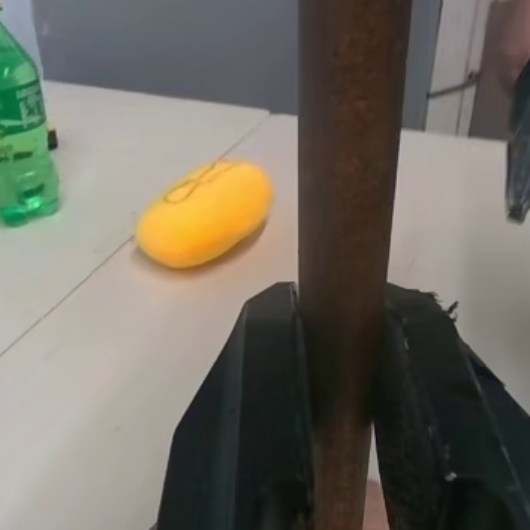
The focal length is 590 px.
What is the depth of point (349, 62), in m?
0.067
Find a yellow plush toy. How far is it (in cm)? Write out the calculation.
Position in the image: (217, 205)
Edge pixels: (149, 255), (263, 172)
Apparent size = sqrt((263 - 149)**2 + (255 - 172)**2) = 141 px
Physical size ~ 9.5 cm
Depth = focal length * physical size / apparent size = 590 * 9.5 / 141 = 39.8 cm
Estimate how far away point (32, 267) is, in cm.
37.9
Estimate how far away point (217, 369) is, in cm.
7.6
